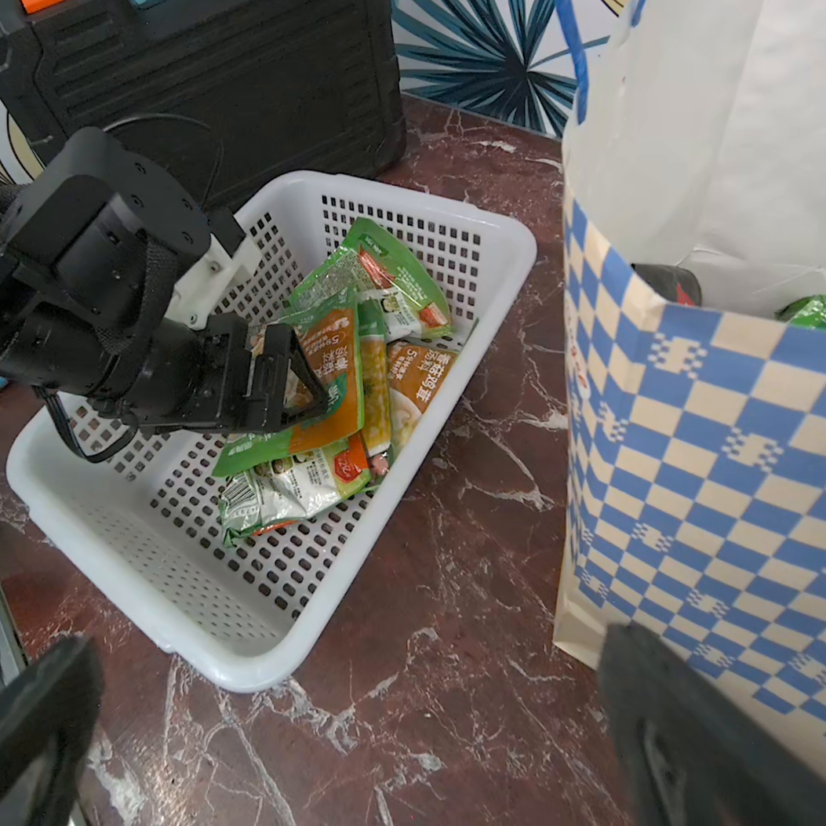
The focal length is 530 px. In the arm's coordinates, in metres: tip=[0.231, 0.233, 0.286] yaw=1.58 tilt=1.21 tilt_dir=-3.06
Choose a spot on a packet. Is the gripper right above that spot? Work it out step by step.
Packet: at (285, 490)
Where the gripper would land: (442, 798)
Gap right in the picture ≈ -0.096 m
Gap up in the picture ≈ 0.170 m
Picture right, in the arm's axes = (cos(yaw), sin(yaw)) = (cos(1.58), sin(1.58)) = (-0.009, 1.000)
Picture up, in the arm's axes = (-sin(yaw), cos(yaw)) = (-1.000, -0.009)
Move = gap right × picture right + gap up × picture up = -0.096 × (-0.009, 1.000) + 0.170 × (-1.000, -0.009) = (-0.169, -0.098) m
Target = tip + move = (0.231, 0.233) + (-0.169, -0.098) = (0.062, 0.135) m
Length of the move = √((-0.169)² + (-0.098)²) = 0.195 m
Lined up (within 0.02 m)? 0.195 ≥ 0.02, so no
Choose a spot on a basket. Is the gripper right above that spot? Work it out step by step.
Basket: at (149, 497)
Where the gripper would land: (442, 798)
Gap right in the picture ≈ -0.225 m
Gap up in the picture ≈ 0.189 m
Picture right, in the arm's axes = (cos(yaw), sin(yaw)) = (cos(1.58), sin(1.58)) = (-0.009, 1.000)
Picture up, in the arm's axes = (-sin(yaw), cos(yaw)) = (-1.000, -0.009)
Move = gap right × picture right + gap up × picture up = -0.225 × (-0.009, 1.000) + 0.189 × (-1.000, -0.009) = (-0.187, -0.227) m
Target = tip + move = (0.231, 0.233) + (-0.187, -0.227) = (0.044, 0.006) m
Length of the move = √((-0.187)² + (-0.227)²) = 0.294 m
Lined up (within 0.02 m)? 0.294 ≥ 0.02, so no
